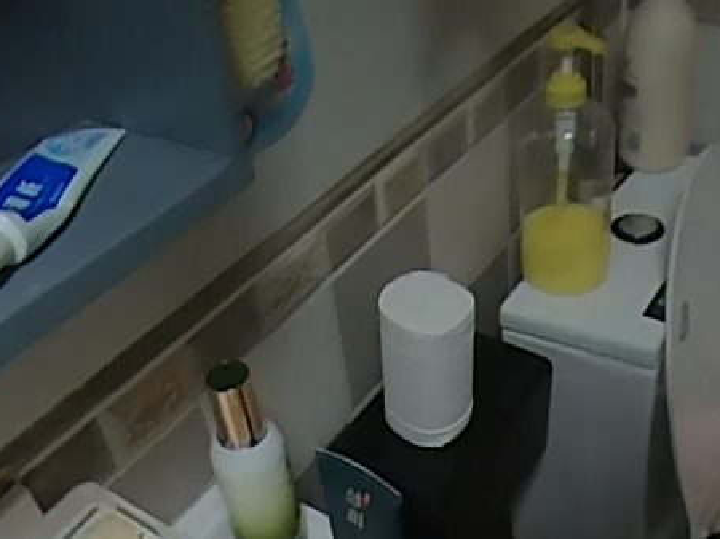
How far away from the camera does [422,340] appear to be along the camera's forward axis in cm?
67.8

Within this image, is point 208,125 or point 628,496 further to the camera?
point 628,496

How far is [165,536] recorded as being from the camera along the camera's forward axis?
504mm

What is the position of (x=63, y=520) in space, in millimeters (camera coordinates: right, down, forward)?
(-170, 144, 509)

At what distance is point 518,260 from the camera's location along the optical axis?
1.012 meters

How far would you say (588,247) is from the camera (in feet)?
3.281

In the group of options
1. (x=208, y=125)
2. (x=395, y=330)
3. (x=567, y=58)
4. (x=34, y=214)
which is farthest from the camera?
(x=567, y=58)

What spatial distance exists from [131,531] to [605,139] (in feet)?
1.907

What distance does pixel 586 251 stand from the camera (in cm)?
100.2

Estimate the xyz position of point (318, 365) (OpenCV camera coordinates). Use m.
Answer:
(-0.036, 0.083, 0.765)

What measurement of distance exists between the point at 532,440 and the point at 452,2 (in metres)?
0.463

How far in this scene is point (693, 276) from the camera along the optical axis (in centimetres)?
113.7

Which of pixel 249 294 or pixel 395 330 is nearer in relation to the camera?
pixel 249 294

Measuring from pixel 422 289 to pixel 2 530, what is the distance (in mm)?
360

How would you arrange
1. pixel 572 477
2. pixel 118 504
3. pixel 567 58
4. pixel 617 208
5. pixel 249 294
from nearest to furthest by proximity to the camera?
1. pixel 118 504
2. pixel 249 294
3. pixel 567 58
4. pixel 572 477
5. pixel 617 208

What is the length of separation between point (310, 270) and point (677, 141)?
0.727 m

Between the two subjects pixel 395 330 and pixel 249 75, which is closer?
pixel 249 75

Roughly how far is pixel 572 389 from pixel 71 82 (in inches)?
23.94

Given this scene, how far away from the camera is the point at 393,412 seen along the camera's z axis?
765 mm

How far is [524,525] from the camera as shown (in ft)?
3.298

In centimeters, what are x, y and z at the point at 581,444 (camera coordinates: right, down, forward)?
(23.1, 18.2, 92.6)

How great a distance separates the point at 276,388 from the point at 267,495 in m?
0.189

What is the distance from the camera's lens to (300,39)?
0.597 meters
